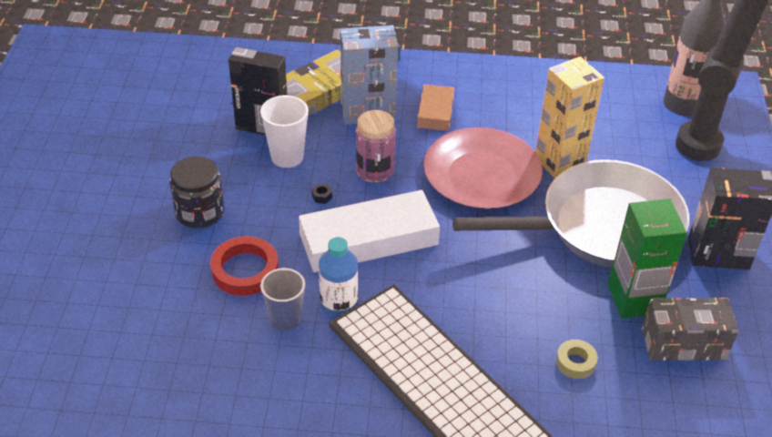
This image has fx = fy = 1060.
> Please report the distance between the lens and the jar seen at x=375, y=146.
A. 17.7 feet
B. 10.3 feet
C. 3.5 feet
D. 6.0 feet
D
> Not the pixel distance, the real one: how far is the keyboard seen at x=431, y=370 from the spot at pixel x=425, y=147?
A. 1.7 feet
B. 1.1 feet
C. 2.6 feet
A
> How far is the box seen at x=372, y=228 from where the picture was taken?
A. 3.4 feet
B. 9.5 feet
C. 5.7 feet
C
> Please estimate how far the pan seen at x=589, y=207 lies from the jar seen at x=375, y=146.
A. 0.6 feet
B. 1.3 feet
B
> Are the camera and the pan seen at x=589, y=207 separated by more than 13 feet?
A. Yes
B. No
B
